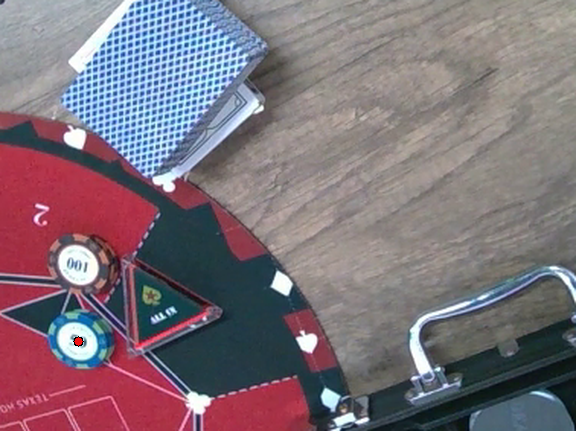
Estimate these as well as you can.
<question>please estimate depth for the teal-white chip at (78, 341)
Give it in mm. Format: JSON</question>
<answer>{"answer_mm": 381}</answer>
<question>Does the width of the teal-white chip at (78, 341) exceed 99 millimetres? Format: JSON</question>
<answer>{"answer": false}</answer>
